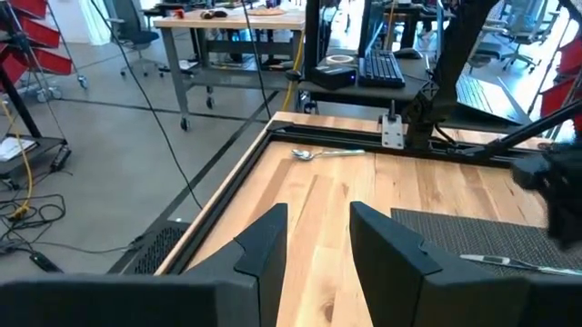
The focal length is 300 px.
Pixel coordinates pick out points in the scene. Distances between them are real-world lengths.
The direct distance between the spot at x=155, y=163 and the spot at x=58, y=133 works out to 1.39 metres.
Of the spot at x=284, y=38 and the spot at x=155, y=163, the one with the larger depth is the spot at x=284, y=38.
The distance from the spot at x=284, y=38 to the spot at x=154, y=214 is 2.39 metres.
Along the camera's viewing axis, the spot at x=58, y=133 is 3.06 metres out.
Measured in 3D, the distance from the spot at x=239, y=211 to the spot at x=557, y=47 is 3.11 metres.
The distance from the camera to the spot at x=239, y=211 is 0.56 metres.
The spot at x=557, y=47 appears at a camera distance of 2.40 metres.
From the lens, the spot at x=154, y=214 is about 2.04 metres away.
